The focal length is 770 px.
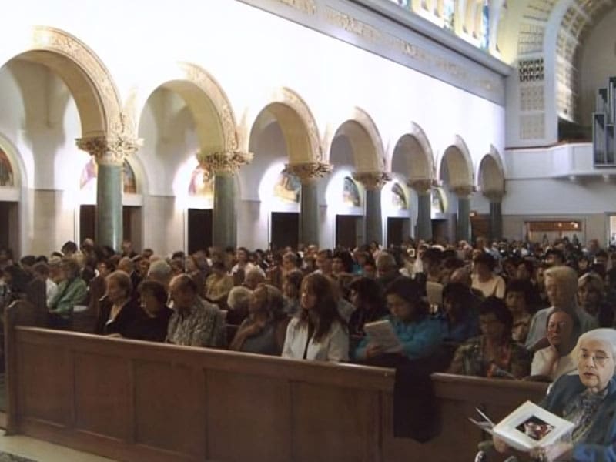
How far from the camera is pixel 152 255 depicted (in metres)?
12.4

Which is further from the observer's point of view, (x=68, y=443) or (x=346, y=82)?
(x=346, y=82)

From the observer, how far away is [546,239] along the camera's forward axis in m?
27.4

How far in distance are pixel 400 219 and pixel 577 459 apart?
2441 cm

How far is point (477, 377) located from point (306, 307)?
1.33 m

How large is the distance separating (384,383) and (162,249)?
1454 cm

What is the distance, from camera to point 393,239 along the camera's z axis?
27000mm

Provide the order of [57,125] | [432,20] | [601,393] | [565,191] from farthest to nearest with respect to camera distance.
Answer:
[565,191]
[432,20]
[57,125]
[601,393]

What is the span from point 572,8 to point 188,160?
55.7ft

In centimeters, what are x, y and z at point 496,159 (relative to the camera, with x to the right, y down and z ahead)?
(686, -260, 2803)

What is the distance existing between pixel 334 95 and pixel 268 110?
5.82ft

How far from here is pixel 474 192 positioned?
2683 cm

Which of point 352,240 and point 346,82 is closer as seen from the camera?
point 346,82

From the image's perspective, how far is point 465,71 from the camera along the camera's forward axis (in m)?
25.1

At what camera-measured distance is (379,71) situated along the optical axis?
65.4 ft

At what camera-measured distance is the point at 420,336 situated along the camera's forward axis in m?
4.70

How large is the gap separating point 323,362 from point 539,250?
1470 cm

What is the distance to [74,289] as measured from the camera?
26.6 feet

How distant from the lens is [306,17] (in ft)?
55.5

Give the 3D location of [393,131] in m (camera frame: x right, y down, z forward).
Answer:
(2.31, -2.69, 20.72)

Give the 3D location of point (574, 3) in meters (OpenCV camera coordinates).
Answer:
(9.76, -8.32, 28.12)

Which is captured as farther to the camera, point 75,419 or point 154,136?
point 154,136

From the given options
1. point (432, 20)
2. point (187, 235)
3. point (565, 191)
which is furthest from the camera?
point (565, 191)
